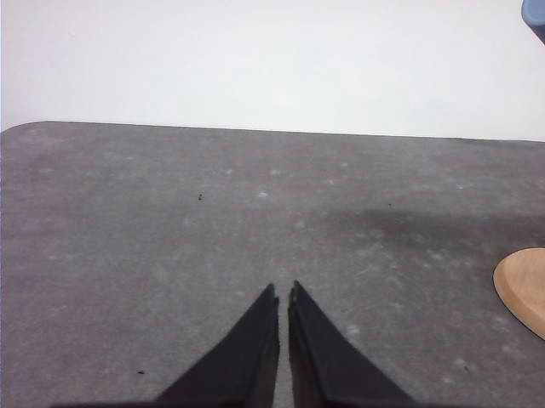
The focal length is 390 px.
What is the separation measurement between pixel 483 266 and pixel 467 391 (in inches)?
6.34

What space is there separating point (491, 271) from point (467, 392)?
0.157 m

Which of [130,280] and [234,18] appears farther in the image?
[234,18]

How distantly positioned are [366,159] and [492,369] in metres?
0.403

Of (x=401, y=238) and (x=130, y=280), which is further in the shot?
(x=401, y=238)

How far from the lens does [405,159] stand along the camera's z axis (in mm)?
639

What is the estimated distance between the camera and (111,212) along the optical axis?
430 mm

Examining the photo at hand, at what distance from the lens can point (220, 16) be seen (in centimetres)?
64.4

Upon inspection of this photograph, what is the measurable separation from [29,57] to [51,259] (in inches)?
19.14

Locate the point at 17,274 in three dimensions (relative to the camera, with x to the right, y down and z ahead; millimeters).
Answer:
(-226, 61, 331)

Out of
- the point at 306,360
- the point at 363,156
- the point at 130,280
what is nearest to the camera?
the point at 306,360

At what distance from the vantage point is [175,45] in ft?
2.169

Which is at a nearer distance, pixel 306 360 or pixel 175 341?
pixel 306 360

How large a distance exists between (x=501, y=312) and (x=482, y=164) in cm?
37.8

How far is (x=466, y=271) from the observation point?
1.224ft

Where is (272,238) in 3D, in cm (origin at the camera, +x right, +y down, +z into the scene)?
(-1.2, 3.7, 40.4)

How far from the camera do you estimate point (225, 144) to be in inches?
25.85

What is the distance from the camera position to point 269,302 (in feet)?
0.369

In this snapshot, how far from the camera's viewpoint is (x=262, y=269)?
0.355m

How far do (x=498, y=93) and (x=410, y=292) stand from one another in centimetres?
55.3

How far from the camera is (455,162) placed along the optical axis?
2.097ft

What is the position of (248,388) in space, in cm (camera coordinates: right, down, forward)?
(-0.7, 3.5, 7.3)

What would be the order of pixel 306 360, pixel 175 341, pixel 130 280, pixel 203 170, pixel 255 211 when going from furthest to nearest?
pixel 203 170
pixel 255 211
pixel 130 280
pixel 175 341
pixel 306 360
